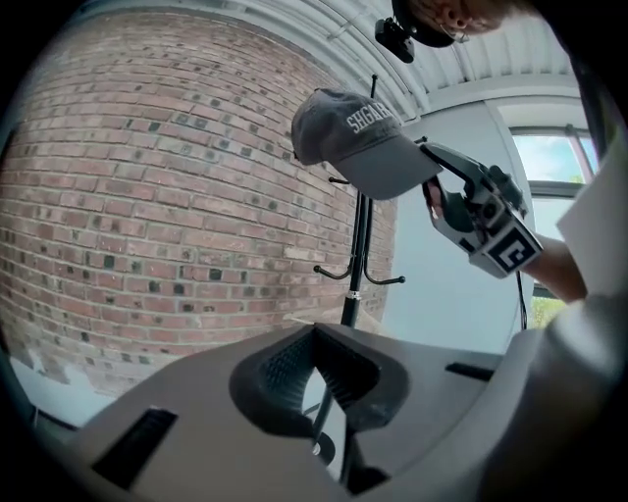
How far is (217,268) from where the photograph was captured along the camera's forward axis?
0.465 m

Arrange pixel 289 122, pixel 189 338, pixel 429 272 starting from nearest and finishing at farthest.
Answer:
pixel 189 338 → pixel 289 122 → pixel 429 272

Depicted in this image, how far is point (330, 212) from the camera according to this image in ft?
2.519

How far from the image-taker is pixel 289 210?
0.625 m

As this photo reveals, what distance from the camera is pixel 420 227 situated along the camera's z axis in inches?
44.78

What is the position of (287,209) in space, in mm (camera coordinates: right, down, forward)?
(-110, -181, 619)

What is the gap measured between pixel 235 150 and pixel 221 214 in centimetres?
25.6

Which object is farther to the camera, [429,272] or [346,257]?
[429,272]

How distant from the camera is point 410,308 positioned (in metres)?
1.103

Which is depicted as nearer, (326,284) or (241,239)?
(241,239)

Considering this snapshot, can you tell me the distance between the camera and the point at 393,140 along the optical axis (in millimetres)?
156

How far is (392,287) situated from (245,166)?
1.425 meters

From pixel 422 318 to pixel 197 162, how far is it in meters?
1.681

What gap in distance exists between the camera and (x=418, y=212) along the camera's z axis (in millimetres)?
1159

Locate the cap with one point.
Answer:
[358,137]

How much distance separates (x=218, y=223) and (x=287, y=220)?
0.277m

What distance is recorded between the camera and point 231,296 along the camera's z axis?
0.498 m

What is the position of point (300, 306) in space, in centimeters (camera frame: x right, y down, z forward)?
(-6.3, 26.8, 69.3)
